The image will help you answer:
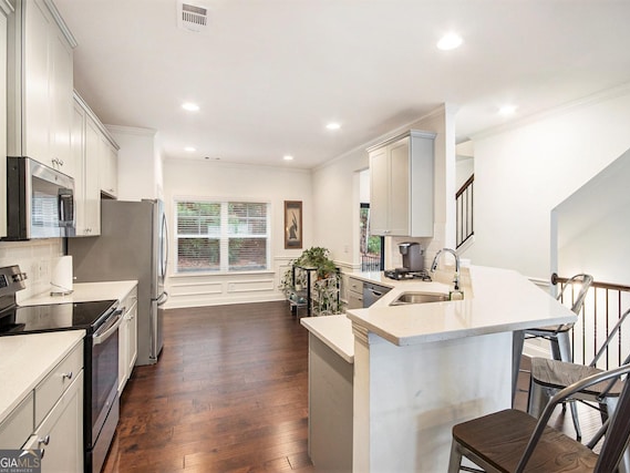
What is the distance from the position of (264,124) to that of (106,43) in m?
1.92

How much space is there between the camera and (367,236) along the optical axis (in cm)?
726

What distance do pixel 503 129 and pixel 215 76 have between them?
10.7 feet

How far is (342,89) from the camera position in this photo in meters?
3.05

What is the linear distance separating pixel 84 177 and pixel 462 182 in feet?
18.1

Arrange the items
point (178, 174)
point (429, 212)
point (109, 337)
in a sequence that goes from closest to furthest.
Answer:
point (109, 337) → point (429, 212) → point (178, 174)

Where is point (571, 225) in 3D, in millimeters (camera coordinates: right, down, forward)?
(3247, -141, 4121)

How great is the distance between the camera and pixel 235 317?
5.42 m

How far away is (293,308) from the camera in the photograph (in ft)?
18.9

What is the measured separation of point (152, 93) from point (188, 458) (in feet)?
9.92

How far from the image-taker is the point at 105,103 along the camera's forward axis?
3.43m

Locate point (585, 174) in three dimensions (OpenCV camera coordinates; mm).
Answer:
(2586, -594, 3117)

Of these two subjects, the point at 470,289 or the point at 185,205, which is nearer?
the point at 470,289

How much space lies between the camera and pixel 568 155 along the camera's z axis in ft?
10.7

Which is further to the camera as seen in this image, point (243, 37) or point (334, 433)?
point (243, 37)

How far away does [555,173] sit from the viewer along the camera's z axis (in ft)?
11.0

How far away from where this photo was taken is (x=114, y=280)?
3.38 meters

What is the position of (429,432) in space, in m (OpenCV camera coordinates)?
(0.47, 0.80, 1.36)

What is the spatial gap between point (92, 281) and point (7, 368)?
2.29 metres

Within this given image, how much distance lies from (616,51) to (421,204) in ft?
6.27

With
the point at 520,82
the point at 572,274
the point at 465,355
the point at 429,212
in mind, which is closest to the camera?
the point at 465,355

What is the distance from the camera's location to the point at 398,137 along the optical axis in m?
3.72

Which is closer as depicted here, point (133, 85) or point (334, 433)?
point (334, 433)
